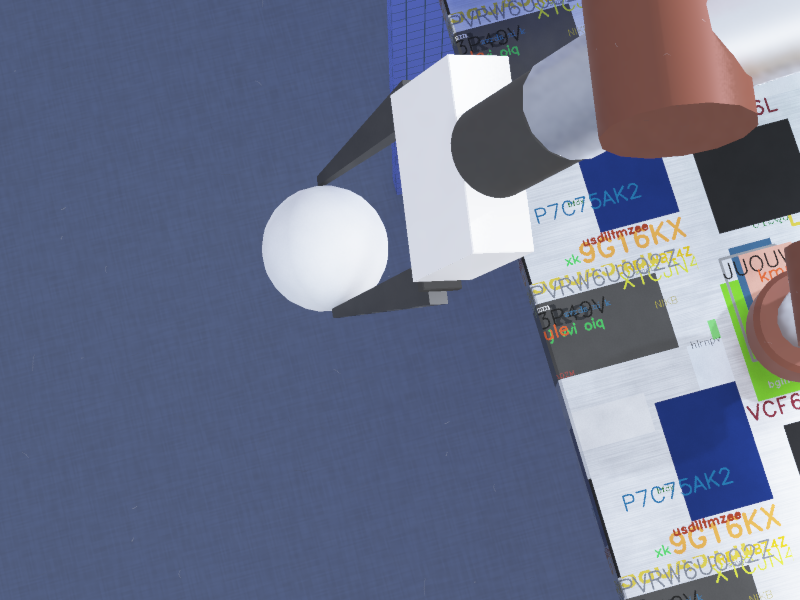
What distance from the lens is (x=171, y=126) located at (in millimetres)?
2164

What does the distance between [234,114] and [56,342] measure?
0.353 metres

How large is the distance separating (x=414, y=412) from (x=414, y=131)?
1293mm

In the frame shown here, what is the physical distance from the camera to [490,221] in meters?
0.760

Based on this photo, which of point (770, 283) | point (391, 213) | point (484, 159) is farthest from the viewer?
point (391, 213)

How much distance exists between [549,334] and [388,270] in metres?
0.882

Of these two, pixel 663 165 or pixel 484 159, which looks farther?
pixel 663 165

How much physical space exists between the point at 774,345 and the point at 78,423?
42.54 inches

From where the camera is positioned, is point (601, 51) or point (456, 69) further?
point (456, 69)

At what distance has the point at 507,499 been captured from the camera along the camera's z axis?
2.049 meters

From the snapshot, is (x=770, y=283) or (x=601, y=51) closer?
(x=601, y=51)

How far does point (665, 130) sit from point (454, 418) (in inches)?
57.25

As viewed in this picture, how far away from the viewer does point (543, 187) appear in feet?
4.175

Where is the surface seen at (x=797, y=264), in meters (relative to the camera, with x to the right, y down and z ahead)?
(0.254, -0.023, 1.127)

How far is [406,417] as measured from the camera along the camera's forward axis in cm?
207.3

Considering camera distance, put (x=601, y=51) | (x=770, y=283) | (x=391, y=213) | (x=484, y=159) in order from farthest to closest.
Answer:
1. (x=391, y=213)
2. (x=770, y=283)
3. (x=484, y=159)
4. (x=601, y=51)

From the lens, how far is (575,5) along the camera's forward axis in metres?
1.307

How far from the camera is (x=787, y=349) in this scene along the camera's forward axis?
3.957 feet

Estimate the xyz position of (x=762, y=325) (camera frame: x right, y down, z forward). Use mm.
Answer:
(249, 18, 1210)

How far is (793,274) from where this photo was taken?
113.2 cm

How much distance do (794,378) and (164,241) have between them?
3.512 feet

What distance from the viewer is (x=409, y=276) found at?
835 mm

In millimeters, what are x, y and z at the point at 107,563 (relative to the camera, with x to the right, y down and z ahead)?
(-337, 304, 2034)
